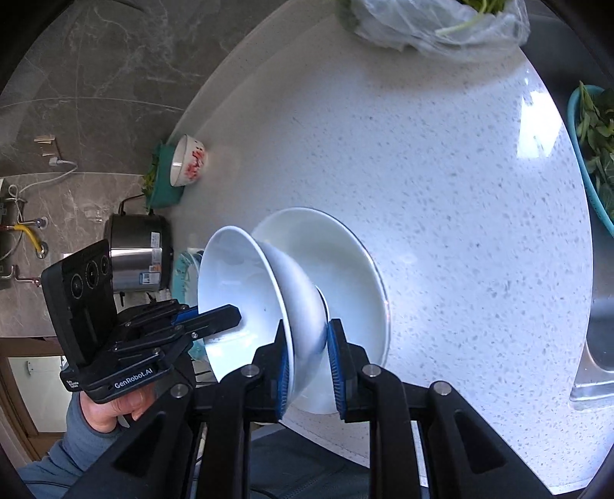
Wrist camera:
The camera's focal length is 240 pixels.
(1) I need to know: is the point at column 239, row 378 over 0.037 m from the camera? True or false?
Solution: true
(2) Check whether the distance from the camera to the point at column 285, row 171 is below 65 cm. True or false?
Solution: true
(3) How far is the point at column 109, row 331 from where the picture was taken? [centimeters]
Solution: 15.8 cm or so.
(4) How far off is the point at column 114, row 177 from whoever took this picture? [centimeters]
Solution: 62.8 cm from the camera.
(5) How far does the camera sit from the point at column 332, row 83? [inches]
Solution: About 9.5 in from the camera.
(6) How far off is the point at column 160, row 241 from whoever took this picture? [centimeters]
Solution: About 59.2 cm from the camera.
